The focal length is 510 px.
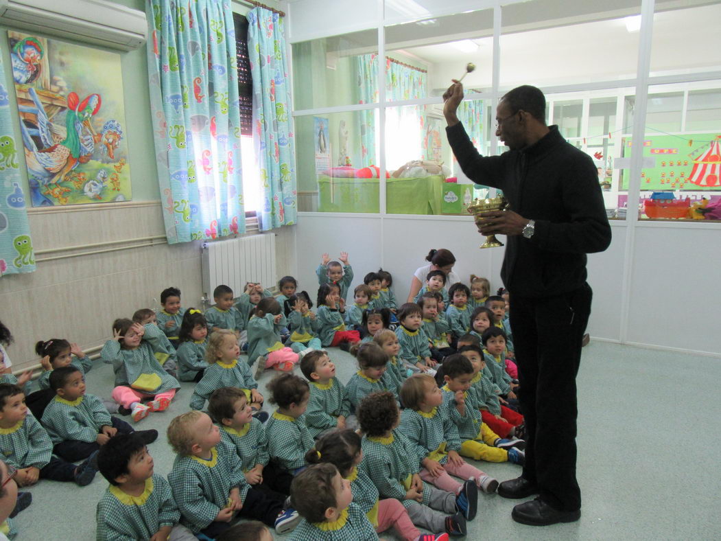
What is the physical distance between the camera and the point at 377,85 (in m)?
4.88

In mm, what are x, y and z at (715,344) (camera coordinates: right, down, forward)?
(2568, 533, 3711)

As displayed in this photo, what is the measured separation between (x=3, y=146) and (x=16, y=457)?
1903 millimetres

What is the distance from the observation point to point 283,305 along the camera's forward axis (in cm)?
431

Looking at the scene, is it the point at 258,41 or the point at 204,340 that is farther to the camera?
the point at 258,41

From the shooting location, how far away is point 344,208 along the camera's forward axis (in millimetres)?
5273

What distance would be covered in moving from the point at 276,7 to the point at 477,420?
454 centimetres

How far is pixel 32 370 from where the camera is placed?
299 centimetres

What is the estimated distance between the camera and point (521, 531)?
1907 mm

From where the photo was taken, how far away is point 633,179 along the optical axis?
152 inches

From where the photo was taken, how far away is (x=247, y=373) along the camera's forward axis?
289cm

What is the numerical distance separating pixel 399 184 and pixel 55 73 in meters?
2.88

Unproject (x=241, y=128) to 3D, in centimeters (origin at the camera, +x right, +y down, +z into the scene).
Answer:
(-113, -134, 484)

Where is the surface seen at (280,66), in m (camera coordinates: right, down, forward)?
(-0.80, -2.03, 5.13)

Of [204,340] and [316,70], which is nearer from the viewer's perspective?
[204,340]

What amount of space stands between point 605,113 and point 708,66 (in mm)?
696

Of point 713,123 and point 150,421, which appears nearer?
point 150,421

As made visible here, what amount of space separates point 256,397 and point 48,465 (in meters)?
0.96

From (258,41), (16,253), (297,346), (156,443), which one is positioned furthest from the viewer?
(258,41)

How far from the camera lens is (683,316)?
379cm

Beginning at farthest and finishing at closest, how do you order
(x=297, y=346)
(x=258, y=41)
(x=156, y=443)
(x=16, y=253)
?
(x=258, y=41), (x=297, y=346), (x=16, y=253), (x=156, y=443)

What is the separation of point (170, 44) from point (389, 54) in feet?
6.38

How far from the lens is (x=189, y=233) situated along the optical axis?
14.1 ft
